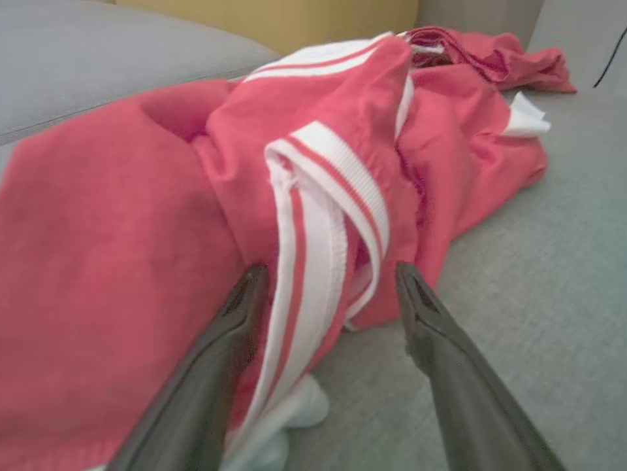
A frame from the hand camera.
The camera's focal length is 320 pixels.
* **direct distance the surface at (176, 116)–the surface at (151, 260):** 5 cm
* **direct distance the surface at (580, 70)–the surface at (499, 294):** 95 cm
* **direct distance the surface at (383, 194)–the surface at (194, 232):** 6 cm
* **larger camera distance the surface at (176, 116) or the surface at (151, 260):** The surface at (176, 116)
